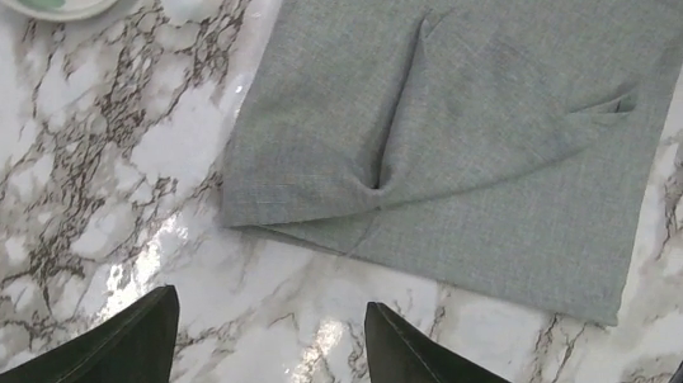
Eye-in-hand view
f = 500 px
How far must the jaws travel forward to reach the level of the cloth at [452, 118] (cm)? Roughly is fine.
Roughly 18 cm
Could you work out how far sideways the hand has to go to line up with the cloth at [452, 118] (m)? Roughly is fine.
Right: 0.11 m
